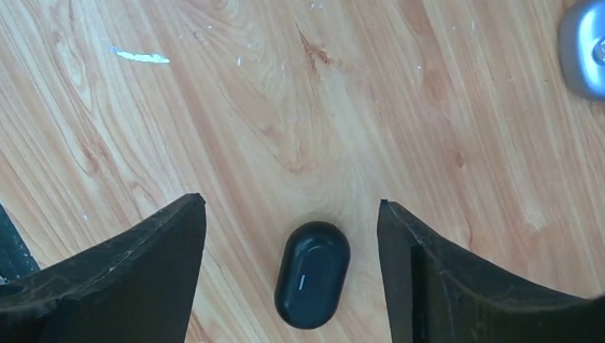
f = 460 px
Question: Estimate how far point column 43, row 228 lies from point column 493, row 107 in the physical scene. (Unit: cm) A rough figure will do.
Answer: roughly 28 centimeters

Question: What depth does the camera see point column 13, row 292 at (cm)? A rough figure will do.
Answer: That's 7 centimeters.

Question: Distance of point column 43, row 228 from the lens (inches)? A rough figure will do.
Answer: It's about 11 inches away.

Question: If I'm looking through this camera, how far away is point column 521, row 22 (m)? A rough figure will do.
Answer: The depth is 0.27 meters.

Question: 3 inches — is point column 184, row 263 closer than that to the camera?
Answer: Nope.

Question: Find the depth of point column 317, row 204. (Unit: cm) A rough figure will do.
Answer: 29 centimeters.

